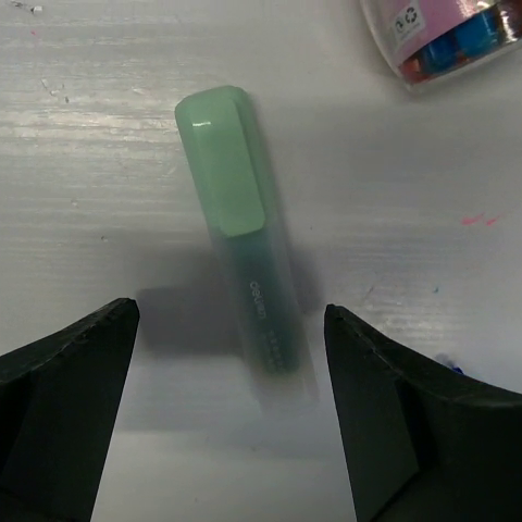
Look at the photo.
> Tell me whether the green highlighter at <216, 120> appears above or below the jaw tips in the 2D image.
above
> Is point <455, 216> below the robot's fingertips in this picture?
no
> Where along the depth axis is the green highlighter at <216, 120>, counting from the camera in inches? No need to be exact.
5 inches
